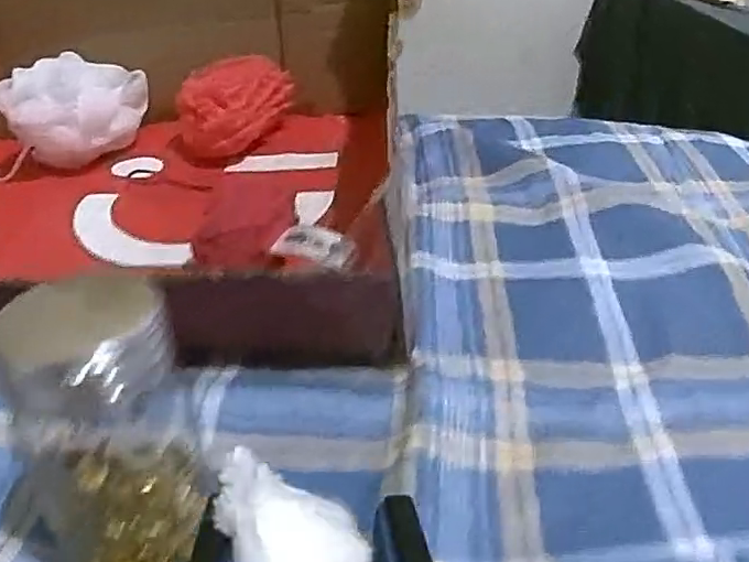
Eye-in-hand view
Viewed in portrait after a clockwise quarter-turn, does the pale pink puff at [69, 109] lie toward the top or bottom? Top.
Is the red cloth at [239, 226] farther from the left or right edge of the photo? Right.
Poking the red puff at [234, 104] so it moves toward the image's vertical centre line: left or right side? Left.
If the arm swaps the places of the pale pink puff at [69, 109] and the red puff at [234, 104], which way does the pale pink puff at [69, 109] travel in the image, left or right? Right.
